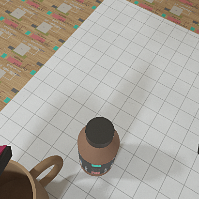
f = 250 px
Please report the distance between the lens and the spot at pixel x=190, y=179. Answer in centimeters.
Its depth is about 34.2 centimeters.
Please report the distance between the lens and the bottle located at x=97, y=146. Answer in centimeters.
Its depth is about 25.1 centimeters.
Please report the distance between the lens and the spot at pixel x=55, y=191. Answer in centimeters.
Its depth is about 32.8 centimeters.
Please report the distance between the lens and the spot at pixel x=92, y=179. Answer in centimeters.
Its depth is about 33.7 centimeters.
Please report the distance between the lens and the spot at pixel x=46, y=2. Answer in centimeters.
Its depth is about 161.4 centimeters.
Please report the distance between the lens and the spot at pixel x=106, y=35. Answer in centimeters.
Its depth is about 46.2 centimeters.
